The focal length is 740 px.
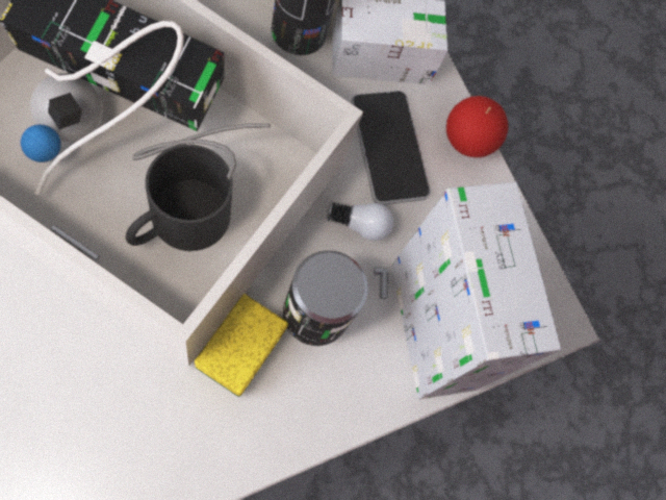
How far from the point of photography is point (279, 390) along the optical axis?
0.786 metres

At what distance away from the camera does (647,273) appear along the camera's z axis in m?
1.637

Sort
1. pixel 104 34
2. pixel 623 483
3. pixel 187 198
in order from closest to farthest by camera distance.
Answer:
pixel 104 34 → pixel 187 198 → pixel 623 483

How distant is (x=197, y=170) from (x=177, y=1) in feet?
0.589

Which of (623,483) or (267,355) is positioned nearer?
(267,355)

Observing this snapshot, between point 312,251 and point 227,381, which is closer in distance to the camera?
point 227,381

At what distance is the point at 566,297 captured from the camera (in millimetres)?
875

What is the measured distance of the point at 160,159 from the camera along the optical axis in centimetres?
76.6

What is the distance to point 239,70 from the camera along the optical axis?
2.731ft

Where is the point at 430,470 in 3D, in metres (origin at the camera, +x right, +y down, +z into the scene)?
(0.186, 0.420, 1.419)

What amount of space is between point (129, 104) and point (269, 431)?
0.408 meters

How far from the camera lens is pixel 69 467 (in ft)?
2.393

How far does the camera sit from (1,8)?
80.5 centimetres

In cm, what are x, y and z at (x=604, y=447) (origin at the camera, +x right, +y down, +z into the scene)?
(54.2, 39.5, 148.8)

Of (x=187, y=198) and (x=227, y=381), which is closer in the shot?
(x=227, y=381)

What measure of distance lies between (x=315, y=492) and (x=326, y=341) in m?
0.685

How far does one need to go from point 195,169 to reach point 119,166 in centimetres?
9.3

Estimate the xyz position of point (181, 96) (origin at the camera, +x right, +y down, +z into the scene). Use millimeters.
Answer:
(-151, -153, 742)

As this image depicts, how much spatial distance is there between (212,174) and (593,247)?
3.563ft

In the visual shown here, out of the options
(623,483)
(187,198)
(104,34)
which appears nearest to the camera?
(104,34)

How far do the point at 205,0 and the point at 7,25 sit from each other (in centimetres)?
27.3

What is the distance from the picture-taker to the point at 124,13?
74.8 centimetres

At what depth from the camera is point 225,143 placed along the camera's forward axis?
34.25 inches
